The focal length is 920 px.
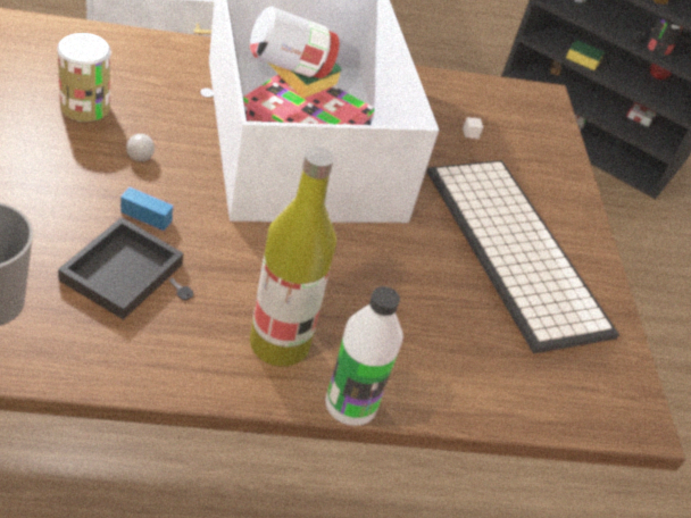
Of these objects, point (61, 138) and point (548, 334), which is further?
point (61, 138)

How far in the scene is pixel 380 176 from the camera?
1263mm

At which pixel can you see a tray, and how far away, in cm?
(121, 267), 117.4 cm

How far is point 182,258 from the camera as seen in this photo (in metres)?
1.19

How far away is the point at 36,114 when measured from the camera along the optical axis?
1.35 metres

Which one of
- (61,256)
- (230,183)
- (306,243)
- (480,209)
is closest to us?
(306,243)

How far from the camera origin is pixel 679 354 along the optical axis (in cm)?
252.2

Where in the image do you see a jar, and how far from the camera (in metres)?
[294, 43], 1.273 metres

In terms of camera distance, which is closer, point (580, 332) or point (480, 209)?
point (580, 332)

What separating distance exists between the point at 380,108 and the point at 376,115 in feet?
0.07

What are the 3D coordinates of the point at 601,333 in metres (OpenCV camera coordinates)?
(0.339, 0.099, 1.236)

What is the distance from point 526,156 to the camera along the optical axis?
150.2 cm

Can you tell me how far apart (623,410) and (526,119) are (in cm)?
58.9

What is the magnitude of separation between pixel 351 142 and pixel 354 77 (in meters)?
0.39

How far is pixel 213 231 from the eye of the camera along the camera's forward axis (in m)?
1.25

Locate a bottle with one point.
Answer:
[296, 268]

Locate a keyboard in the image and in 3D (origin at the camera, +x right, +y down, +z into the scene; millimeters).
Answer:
(522, 257), at (248, -2, 1307)

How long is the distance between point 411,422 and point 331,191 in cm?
34.7

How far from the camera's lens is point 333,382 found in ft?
3.46

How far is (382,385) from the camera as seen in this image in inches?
40.78

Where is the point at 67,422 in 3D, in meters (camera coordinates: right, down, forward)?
(-0.616, 0.362, 2.028)
